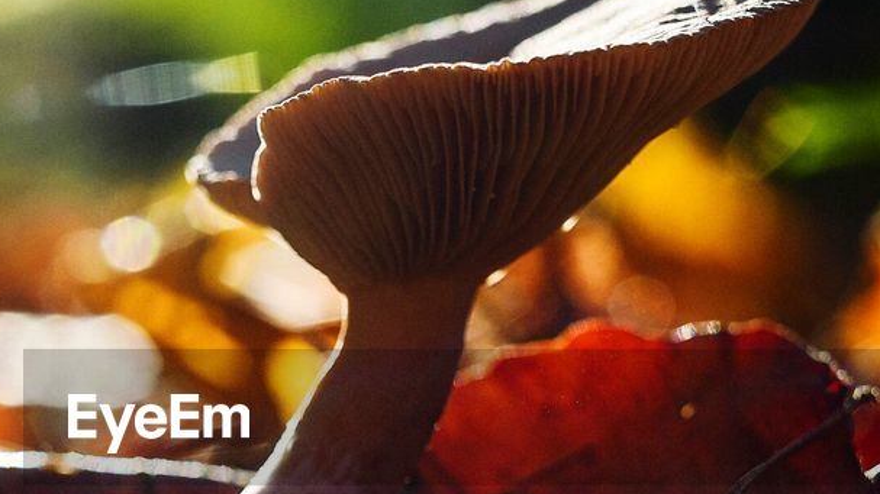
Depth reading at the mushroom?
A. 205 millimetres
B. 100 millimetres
A.
